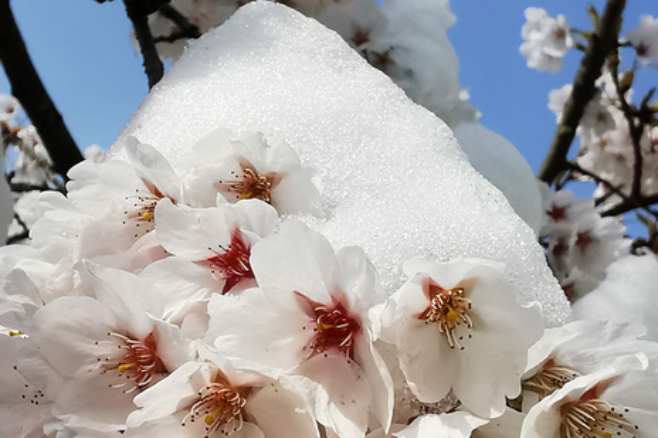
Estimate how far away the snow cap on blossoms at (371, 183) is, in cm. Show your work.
Opposite edges: (157, 84), (570, 315)
Real span ≈ 10.5 cm
Span in the image = √((570 − 157)² + (315 − 84)²) = 473 px
Focal length ≈ 1100 px
Depth = focal length × real span ÷ span in the image = 1100 × 10.5 ÷ 473 = 24.4 cm
